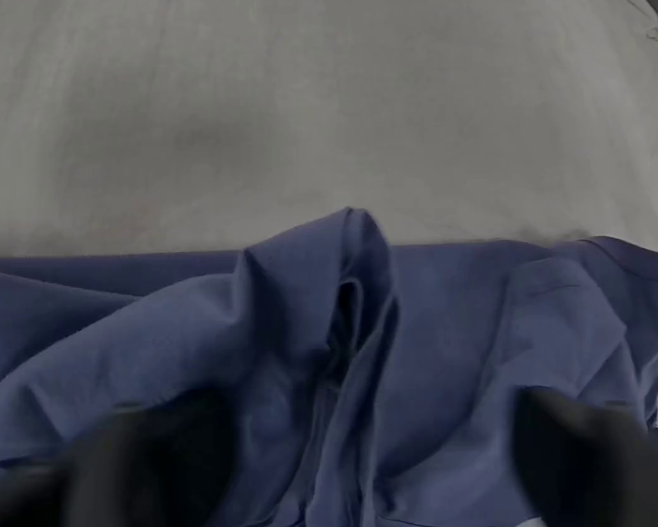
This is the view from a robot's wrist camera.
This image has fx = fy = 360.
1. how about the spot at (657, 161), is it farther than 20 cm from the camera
Yes.
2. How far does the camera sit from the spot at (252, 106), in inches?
Approximately 6.3 in.
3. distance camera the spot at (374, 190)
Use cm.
Approximately 17.2 cm.
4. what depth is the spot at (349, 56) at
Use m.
Approximately 0.181 m.
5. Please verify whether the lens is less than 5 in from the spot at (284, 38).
No.
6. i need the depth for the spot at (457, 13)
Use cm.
Approximately 22.0 cm.
